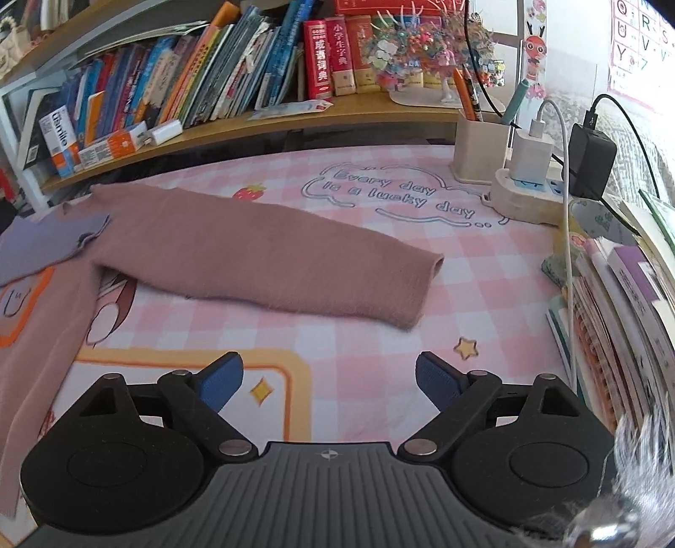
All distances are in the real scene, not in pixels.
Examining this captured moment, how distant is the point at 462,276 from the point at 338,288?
9.3 centimetres

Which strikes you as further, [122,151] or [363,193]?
[122,151]

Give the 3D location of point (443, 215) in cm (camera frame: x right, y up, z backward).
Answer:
(10.7, 6.2, -27.3)

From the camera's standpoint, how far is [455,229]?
0.258 metres

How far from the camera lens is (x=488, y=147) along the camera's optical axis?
278 millimetres

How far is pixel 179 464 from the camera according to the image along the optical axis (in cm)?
4.8

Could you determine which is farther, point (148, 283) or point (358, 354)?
point (148, 283)

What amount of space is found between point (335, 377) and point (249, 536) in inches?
5.69

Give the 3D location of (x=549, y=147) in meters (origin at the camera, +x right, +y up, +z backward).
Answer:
(0.203, 0.122, -0.216)

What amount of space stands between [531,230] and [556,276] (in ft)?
0.225

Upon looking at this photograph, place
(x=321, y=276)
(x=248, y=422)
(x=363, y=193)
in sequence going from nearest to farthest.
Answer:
1. (x=248, y=422)
2. (x=321, y=276)
3. (x=363, y=193)

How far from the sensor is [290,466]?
52 mm

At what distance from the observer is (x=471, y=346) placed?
0.586 feet

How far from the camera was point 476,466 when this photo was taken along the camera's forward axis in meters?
0.048

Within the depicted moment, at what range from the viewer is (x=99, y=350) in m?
0.203

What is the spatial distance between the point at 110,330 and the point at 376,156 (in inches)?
13.77

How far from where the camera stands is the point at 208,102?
1.419 ft

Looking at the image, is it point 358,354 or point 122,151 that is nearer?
point 358,354

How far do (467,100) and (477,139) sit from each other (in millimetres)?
46

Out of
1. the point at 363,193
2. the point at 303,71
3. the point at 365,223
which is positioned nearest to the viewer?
the point at 365,223

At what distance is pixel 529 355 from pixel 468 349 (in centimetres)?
4.4

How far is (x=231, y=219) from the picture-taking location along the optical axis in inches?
11.41

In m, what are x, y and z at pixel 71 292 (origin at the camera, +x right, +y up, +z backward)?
(-0.261, -0.011, -0.242)
